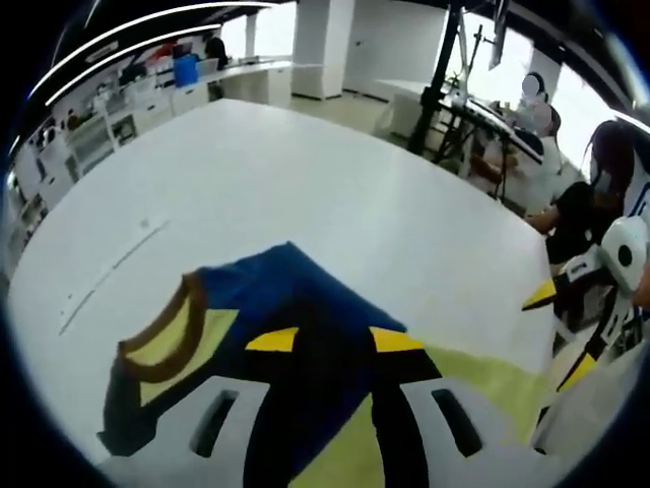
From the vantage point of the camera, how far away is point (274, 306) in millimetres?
182

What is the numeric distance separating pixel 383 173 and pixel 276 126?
292 millimetres

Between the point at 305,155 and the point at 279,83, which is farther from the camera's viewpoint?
the point at 279,83

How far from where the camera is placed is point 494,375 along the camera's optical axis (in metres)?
0.145

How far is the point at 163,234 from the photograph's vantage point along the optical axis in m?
0.222

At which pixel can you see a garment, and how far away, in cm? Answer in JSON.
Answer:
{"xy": [295, 280], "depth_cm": 20.2}

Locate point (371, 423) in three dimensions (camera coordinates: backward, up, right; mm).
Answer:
(-124, -146, 30)

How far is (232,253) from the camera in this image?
0.218 meters

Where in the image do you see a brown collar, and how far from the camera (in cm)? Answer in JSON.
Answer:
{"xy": [168, 330], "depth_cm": 14.7}

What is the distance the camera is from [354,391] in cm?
13.9

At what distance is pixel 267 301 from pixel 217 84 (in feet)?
12.462

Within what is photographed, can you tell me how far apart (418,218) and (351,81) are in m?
4.749

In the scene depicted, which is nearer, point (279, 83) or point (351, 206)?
point (351, 206)

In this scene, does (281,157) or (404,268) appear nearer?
(404,268)

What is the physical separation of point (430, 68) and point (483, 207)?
418.0cm

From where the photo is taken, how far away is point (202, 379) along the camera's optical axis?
0.416 ft

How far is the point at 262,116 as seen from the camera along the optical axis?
0.505 meters

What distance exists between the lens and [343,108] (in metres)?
3.014

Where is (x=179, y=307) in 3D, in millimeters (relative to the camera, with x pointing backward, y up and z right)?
(-165, -67, -152)

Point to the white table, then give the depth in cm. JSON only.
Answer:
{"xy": [305, 173], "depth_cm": 32.9}
